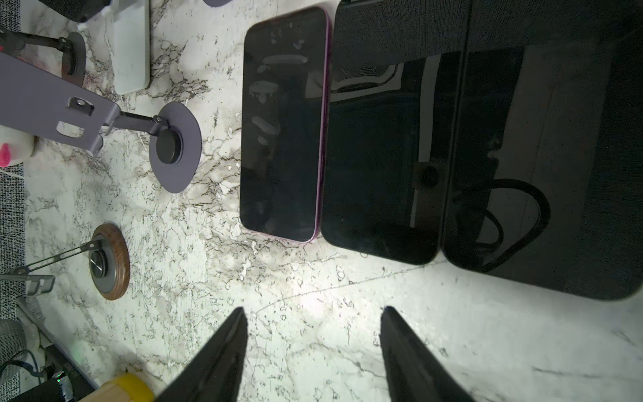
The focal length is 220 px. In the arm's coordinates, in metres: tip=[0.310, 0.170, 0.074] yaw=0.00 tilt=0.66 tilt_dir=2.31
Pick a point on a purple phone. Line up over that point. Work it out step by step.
Purple phone: pixel (286, 45)
Spot straight below the gripper: (352, 273)
Error right in the picture: about -0.042 m
Error up in the picture: about 0.145 m
Picture right, in the arm's axes = (cos(yaw), sin(yaw)) = (cos(0.00), sin(0.00)) = (1.000, 0.000)
Picture up, in the arm's axes = (-sin(yaw), cos(yaw)) = (0.000, 1.000)
Move = error right * picture right + error up * picture up = -0.042 * (1.000, 0.000) + 0.145 * (0.000, 1.000) = (-0.042, 0.145) m
New position = tip + move = (0.310, 0.170) + (-0.042, 0.145) = (0.268, 0.315) m
Distance to move = sqrt((-0.042)^2 + 0.145^2) = 0.151 m
Lined up already (within 0.02 m)? 0.151 >= 0.02, so no
